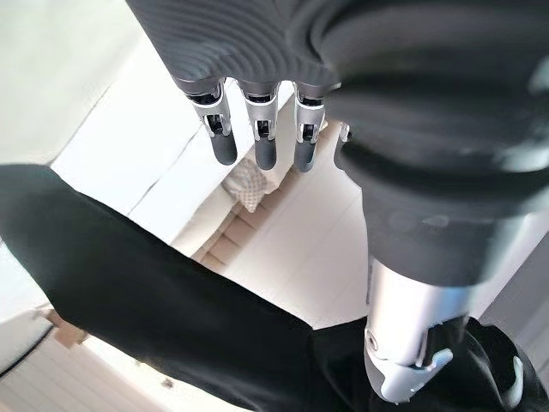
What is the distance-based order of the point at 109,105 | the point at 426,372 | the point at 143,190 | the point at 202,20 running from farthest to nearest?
the point at 143,190
the point at 109,105
the point at 426,372
the point at 202,20

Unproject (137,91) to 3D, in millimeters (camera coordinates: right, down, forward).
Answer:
(-247, -226, 466)

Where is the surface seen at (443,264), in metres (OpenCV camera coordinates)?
(0.044, 0.012, 0.073)

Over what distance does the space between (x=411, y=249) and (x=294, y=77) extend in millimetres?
63

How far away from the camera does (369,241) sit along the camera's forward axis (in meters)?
0.084

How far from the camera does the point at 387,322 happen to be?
0.308ft

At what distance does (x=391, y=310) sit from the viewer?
0.295 feet

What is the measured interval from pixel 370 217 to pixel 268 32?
5.5 cm

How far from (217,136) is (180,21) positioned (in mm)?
88

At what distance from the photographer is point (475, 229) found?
6.5 cm

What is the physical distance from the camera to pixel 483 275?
0.074 metres

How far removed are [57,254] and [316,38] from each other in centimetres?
21.9

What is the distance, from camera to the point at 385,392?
4.34 inches

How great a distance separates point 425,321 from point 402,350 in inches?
0.69

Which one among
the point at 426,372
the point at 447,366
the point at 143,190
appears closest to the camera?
the point at 426,372

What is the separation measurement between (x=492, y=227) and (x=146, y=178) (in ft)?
2.485

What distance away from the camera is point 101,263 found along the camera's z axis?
7.64 inches

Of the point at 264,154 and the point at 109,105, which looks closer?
the point at 264,154

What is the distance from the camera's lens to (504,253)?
0.071 m

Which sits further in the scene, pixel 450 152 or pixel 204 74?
pixel 204 74

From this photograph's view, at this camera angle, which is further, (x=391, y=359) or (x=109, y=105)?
(x=109, y=105)

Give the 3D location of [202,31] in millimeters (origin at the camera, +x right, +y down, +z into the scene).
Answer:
(-21, -50, 71)

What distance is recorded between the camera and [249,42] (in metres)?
0.071
